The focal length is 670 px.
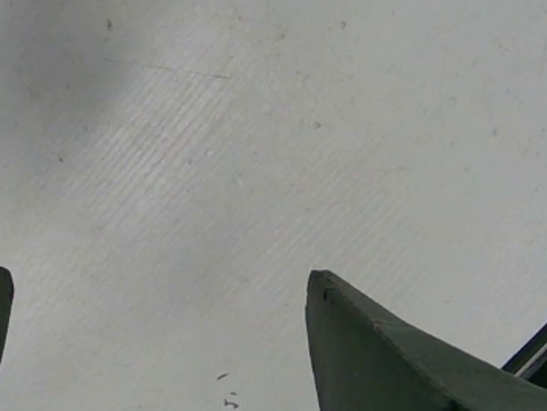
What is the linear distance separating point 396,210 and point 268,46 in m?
0.096

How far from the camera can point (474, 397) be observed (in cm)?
8.1

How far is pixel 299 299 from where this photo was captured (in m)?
0.301

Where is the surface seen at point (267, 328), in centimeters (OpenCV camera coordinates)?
(-0.4, 5.5, 30.0)

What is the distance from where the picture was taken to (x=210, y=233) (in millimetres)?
273

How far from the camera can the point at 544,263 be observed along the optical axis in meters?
0.344

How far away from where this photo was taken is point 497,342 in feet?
1.157

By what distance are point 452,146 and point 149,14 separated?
0.144 metres

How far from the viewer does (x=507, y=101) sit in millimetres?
302

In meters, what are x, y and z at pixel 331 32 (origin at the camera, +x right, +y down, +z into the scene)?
(0.022, -0.066, 0.261)

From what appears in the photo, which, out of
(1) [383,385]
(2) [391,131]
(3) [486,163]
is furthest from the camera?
(3) [486,163]

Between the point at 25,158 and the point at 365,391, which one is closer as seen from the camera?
the point at 365,391

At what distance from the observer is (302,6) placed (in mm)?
254

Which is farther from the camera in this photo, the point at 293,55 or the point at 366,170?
the point at 366,170

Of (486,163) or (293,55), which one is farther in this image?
(486,163)

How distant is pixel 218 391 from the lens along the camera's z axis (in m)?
0.303

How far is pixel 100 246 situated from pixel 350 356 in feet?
0.547

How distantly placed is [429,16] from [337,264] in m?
0.110

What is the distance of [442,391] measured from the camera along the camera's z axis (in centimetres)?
8.3

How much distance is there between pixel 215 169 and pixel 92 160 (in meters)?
0.049

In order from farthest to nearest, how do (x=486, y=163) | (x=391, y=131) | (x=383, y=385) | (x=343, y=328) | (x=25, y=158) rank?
(x=486, y=163) > (x=391, y=131) > (x=25, y=158) > (x=343, y=328) > (x=383, y=385)

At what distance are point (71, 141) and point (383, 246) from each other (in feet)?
0.480

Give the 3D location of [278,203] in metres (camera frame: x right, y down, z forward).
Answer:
(0.001, -0.001, 0.279)
